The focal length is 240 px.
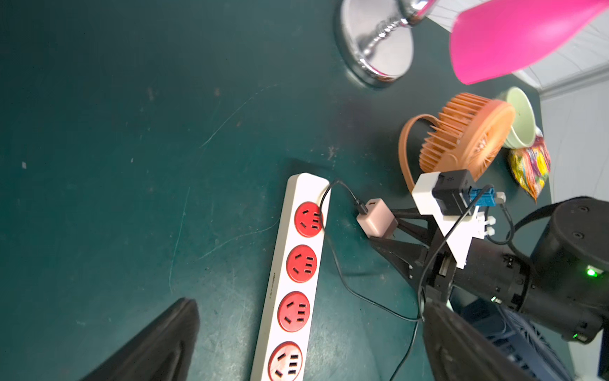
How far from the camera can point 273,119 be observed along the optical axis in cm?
28.5

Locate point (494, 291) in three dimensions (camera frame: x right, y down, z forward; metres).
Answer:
(0.188, 0.093, 0.232)

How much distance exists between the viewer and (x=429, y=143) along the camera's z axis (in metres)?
0.34

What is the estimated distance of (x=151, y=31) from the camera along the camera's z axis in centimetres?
23.6

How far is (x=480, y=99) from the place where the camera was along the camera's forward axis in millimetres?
313

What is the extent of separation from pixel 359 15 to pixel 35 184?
40.4 cm

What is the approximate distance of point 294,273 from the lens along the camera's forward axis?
9.78 inches

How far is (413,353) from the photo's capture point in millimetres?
353

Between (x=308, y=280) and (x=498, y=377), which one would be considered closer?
(x=498, y=377)

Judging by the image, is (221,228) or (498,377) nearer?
(498,377)

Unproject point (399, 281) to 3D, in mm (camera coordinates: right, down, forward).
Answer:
(142, 126, 353)

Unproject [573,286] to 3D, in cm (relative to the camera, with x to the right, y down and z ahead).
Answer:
(21.6, 7.2, 18.7)

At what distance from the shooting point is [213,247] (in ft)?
0.81

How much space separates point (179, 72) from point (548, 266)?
1.262 ft

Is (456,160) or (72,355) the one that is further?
(456,160)

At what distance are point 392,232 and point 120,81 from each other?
333 mm

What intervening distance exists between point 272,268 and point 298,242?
0.138ft

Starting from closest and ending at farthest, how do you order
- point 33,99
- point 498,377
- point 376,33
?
point 498,377, point 33,99, point 376,33

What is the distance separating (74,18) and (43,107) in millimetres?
81

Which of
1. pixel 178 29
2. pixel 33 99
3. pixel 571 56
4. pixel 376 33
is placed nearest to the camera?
pixel 33 99

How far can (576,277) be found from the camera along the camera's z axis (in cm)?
18.3

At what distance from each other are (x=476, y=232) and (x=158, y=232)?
30.5 centimetres

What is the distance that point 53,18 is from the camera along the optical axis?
20.4cm
